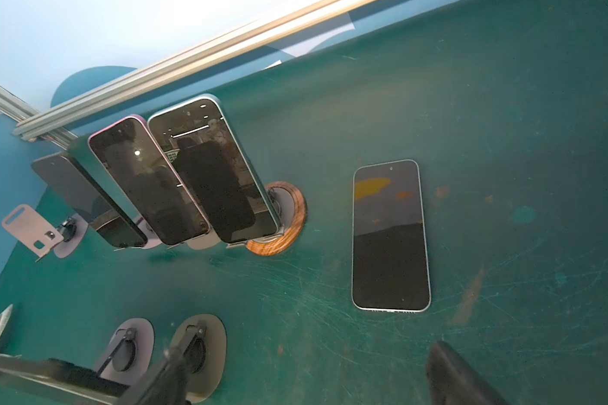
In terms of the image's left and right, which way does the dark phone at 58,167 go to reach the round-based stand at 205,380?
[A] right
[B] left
[A]
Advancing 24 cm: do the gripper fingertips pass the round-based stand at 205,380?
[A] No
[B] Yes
[B]
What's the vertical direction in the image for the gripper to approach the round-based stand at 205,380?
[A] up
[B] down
[B]
